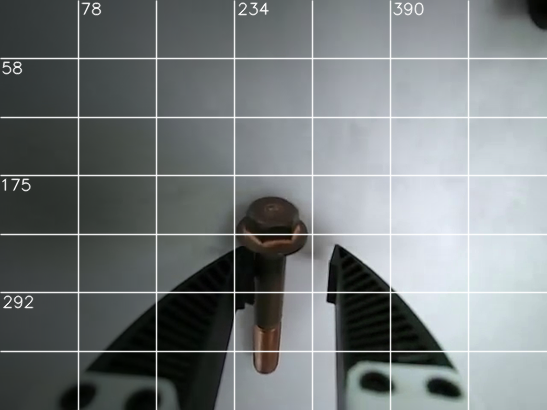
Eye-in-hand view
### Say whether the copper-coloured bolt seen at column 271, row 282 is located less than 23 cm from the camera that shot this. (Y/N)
Y.

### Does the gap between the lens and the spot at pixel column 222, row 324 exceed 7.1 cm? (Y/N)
Y.

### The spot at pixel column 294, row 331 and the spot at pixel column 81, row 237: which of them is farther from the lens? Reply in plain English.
The spot at pixel column 294, row 331 is the more distant one.

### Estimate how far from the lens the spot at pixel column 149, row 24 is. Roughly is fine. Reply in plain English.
It's about 10 cm away.

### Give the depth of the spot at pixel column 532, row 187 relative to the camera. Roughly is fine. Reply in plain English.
It's roughly 12 cm from the lens.

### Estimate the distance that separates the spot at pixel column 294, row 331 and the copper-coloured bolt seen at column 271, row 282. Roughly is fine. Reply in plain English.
Roughly 3 cm.

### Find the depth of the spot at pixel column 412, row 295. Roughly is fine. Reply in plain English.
Its depth is about 14 cm.

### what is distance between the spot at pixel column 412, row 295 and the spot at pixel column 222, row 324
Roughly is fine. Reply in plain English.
My estimate is 7 cm.

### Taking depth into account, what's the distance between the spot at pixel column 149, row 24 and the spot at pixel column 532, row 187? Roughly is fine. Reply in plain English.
It's about 12 cm.

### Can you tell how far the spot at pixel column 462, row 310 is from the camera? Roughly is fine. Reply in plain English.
About 14 cm.

